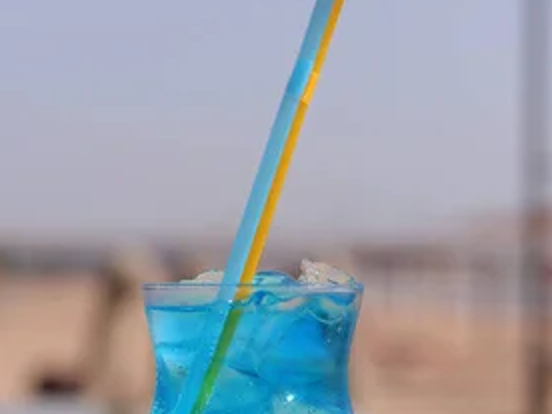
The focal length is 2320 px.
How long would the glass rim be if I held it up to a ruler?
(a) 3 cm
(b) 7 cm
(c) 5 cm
b
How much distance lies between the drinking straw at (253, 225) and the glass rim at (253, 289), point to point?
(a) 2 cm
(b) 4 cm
a
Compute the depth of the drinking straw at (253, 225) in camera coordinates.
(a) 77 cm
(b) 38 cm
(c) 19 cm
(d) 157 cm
a
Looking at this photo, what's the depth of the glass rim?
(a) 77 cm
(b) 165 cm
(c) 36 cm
a
